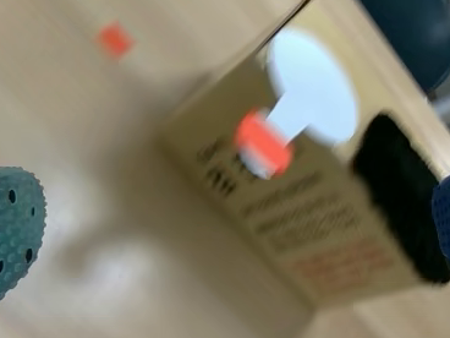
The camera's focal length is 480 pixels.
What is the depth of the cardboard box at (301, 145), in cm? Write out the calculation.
Physical span ≈ 16.9 cm
Opposite edges: (233, 63), (417, 283)
Span in pixels = √((417 - 233)² + (283 - 63)²) = 287 px
Depth = focal length · physical span / span in pixels = 480 · 16.9 / 287 = 28.3 cm
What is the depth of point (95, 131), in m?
0.279
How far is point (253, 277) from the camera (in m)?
0.327
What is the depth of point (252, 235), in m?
0.331
